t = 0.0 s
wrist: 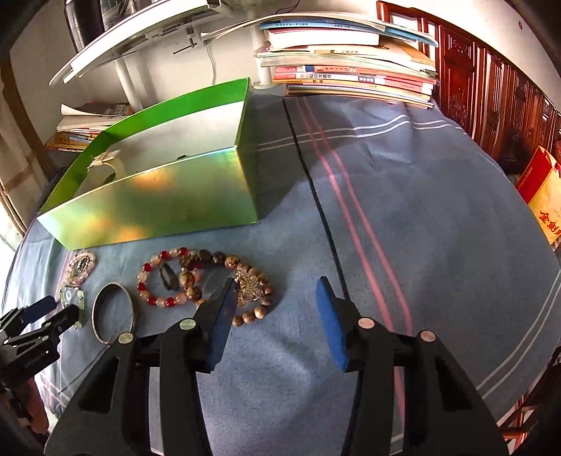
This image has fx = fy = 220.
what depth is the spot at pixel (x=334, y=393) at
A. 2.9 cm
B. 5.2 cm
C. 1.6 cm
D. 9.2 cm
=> D
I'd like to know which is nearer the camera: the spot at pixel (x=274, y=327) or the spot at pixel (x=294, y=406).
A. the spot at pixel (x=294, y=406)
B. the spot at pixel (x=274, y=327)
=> A
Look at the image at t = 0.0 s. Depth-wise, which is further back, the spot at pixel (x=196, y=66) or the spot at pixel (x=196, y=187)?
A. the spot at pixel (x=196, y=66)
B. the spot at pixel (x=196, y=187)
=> A
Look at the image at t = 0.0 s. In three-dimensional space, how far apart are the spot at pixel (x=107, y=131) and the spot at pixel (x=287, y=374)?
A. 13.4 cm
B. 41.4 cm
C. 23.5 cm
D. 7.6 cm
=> B
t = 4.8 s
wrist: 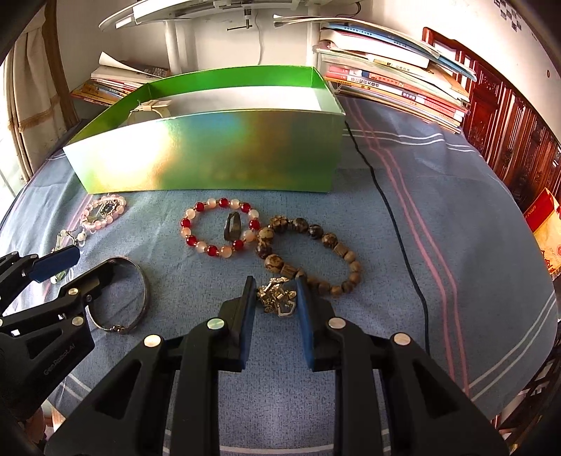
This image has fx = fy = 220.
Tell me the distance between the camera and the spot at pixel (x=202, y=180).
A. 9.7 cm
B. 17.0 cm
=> B
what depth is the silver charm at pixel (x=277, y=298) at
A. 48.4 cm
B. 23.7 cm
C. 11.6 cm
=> C
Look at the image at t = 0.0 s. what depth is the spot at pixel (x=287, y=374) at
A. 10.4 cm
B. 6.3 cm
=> A
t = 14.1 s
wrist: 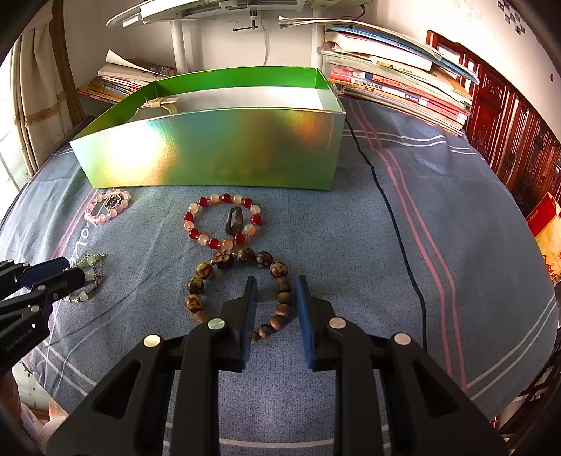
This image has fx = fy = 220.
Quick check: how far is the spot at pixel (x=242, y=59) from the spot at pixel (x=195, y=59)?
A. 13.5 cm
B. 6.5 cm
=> A
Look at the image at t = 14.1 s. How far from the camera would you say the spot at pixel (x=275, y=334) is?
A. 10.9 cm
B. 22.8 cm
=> A
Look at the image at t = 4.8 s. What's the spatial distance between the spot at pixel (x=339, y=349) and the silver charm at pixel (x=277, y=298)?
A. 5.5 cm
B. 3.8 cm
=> A
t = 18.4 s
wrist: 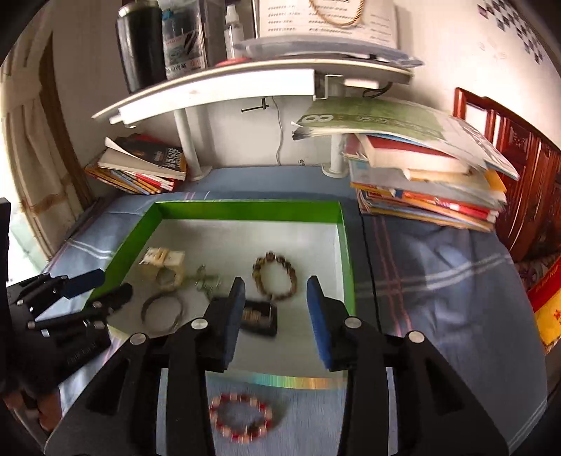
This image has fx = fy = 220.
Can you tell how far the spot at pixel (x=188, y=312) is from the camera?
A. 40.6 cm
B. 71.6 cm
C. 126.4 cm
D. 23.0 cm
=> D
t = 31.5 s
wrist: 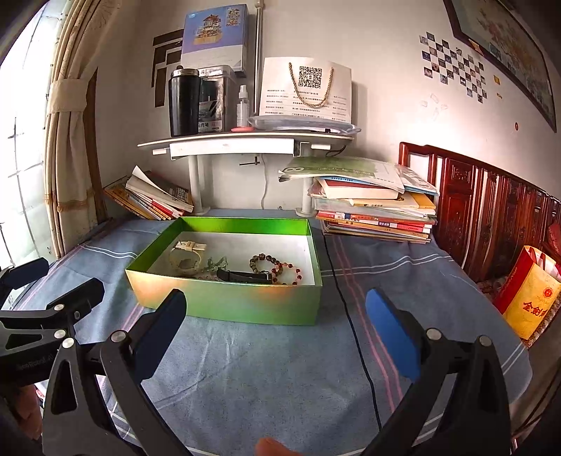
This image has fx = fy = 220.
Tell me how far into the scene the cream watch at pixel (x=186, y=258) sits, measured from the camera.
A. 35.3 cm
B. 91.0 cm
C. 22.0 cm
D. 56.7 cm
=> A
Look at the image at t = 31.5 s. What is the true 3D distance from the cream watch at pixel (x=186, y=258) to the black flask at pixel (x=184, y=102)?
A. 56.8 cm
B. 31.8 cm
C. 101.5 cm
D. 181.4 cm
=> B
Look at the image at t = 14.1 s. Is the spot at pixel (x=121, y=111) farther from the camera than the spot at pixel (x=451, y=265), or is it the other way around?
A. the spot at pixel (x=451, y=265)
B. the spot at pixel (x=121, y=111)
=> B
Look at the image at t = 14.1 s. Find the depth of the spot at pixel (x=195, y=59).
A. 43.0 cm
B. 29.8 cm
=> A
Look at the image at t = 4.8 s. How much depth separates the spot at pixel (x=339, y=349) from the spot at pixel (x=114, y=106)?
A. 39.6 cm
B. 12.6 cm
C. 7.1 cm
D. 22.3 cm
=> B
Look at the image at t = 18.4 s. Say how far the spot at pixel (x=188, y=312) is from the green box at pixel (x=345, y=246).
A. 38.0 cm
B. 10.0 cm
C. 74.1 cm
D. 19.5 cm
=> D
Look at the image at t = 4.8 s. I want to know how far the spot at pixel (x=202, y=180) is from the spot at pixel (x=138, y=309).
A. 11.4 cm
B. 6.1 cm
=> A
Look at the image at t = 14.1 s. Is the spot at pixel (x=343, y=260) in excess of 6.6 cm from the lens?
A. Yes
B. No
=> A
